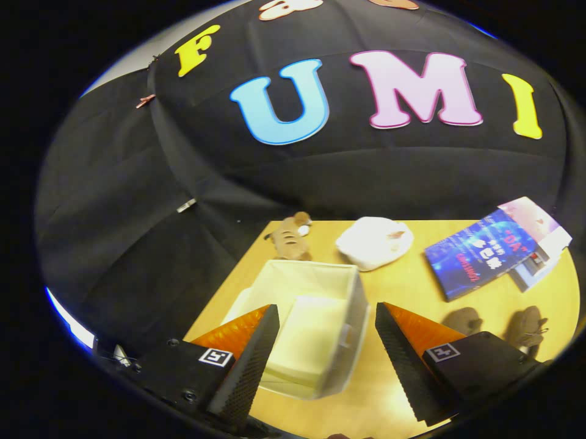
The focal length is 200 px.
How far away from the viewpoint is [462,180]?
18.68 inches

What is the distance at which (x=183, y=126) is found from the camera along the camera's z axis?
0.751m

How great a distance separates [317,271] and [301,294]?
140 mm

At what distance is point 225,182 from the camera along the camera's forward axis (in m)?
0.887

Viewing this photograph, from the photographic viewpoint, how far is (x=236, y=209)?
0.974 m

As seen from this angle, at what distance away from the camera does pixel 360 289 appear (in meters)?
0.319

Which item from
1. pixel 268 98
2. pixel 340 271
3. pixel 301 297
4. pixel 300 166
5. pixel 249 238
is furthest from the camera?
pixel 249 238

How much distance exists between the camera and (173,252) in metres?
0.839

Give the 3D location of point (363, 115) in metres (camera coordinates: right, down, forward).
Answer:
(0.191, -0.357, 0.490)

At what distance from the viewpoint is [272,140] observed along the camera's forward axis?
66.1 centimetres

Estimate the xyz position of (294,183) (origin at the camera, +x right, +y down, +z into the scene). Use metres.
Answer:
(0.003, -0.156, 0.755)

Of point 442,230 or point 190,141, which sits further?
point 190,141

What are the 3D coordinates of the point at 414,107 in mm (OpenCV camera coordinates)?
(322, -380, 405)

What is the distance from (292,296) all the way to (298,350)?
15.3cm

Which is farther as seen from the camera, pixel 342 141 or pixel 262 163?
pixel 262 163

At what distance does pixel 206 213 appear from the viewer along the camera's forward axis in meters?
0.993

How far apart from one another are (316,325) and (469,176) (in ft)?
2.268

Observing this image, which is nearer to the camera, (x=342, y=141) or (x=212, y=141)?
(x=342, y=141)

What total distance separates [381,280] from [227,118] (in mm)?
815

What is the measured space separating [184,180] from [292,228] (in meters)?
0.655

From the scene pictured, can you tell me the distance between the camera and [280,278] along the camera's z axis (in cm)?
41.0

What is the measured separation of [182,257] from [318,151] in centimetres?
82.3

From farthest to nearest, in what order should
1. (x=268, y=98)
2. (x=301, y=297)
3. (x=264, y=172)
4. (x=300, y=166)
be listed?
(x=264, y=172), (x=300, y=166), (x=268, y=98), (x=301, y=297)
